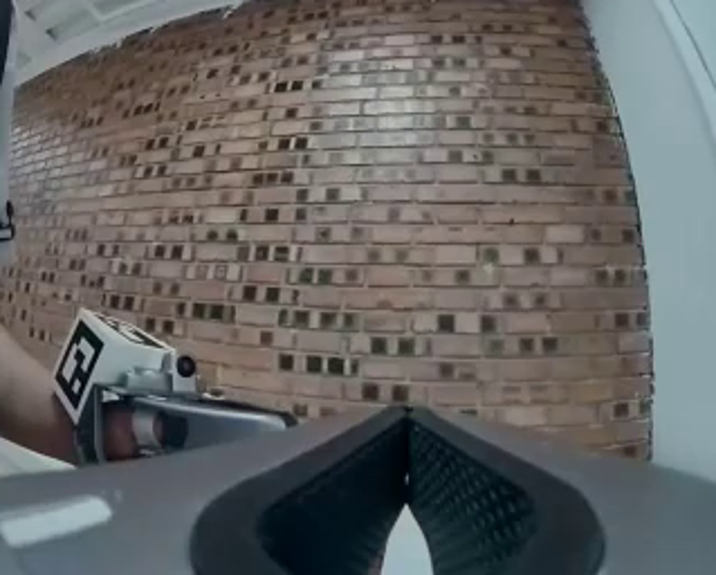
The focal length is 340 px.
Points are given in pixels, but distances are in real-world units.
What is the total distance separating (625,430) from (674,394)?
0.538ft

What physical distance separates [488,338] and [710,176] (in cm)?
63.3

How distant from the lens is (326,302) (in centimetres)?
92.3

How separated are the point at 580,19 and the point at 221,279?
1558mm

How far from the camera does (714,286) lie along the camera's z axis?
0.465 m

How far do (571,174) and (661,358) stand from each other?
561mm

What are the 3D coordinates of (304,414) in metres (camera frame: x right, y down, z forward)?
(-0.147, 0.337, 0.899)

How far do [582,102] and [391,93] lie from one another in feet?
2.030

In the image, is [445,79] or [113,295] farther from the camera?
[113,295]

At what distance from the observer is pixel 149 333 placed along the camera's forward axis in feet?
3.446

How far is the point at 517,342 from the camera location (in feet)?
2.605

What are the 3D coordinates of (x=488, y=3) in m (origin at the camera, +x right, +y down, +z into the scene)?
(0.456, -1.055, 0.941)

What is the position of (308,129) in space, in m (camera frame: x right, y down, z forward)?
(-0.168, -0.498, 1.014)

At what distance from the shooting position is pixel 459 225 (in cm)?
86.4

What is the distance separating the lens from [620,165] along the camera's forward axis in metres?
0.771

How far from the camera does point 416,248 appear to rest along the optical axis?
0.885 meters

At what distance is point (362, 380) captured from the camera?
87.4 cm

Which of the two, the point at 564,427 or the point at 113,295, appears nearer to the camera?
the point at 564,427

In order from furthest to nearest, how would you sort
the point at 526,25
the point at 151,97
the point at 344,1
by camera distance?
the point at 151,97, the point at 344,1, the point at 526,25

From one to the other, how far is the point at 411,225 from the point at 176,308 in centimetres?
76.7

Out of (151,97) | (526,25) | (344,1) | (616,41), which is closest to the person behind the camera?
(616,41)

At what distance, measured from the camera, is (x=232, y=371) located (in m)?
0.963

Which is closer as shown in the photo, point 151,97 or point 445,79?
point 445,79
